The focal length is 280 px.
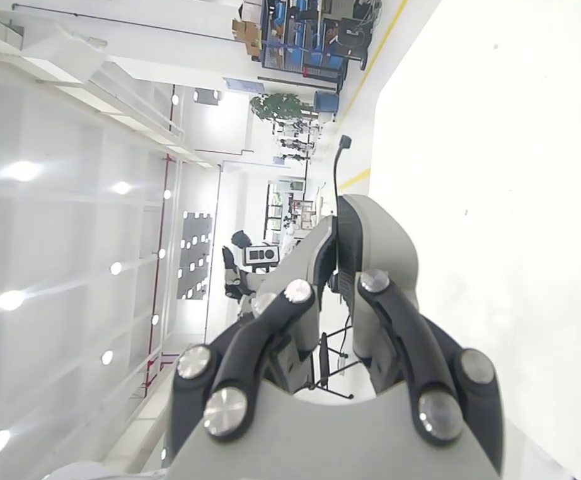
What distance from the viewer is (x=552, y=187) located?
0.210 m

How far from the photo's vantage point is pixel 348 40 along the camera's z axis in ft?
11.146

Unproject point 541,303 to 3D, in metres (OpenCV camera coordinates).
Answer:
(0.224, 0.057, 0.223)

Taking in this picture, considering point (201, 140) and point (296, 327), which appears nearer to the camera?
point (296, 327)

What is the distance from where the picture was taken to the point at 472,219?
320 mm

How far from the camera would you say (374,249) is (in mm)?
95

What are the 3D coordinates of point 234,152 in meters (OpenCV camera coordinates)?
(-1.310, -2.196, 7.043)

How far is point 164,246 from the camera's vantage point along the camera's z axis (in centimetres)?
714.6

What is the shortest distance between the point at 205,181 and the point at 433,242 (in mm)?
7347

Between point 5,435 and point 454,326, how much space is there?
230.51 inches

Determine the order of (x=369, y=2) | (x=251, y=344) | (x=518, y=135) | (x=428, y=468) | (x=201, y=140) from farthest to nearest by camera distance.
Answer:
(x=201, y=140), (x=369, y=2), (x=518, y=135), (x=251, y=344), (x=428, y=468)

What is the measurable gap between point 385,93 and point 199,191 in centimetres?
703.8

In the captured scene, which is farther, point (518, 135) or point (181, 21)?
point (181, 21)

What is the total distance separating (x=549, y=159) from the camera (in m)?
0.215

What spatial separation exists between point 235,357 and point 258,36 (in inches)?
193.45

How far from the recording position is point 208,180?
23.757 feet

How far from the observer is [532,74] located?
23.3 cm

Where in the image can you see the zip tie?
(345,143)
